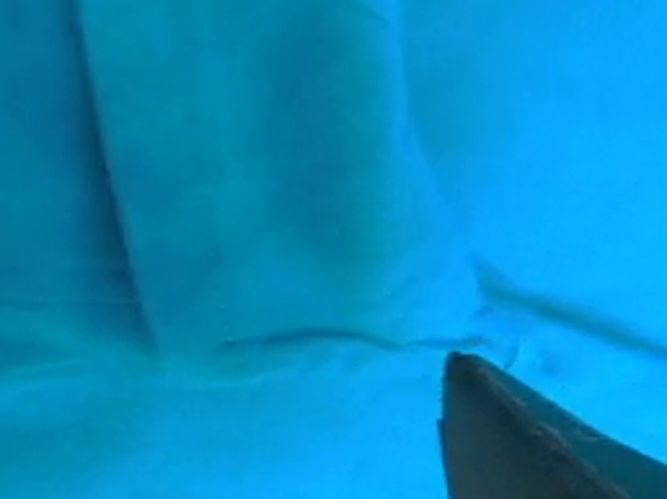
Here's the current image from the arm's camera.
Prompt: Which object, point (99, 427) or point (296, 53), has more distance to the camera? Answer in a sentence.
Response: Of the pair point (99, 427) and point (296, 53), the one farther out is point (99, 427).

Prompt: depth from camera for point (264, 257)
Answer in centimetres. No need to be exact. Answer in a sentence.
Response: From the lens, point (264, 257) is about 19cm away.

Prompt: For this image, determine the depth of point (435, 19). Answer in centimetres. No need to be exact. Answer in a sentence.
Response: Relative to the camera, point (435, 19) sits at a depth of 18cm.

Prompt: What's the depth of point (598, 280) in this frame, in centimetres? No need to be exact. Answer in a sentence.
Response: The depth at point (598, 280) is 25cm.

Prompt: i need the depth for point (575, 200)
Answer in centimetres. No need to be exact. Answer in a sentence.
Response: Measured from the camera, point (575, 200) is 23cm away.

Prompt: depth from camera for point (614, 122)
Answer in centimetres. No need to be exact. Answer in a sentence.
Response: The depth of point (614, 122) is 22cm.

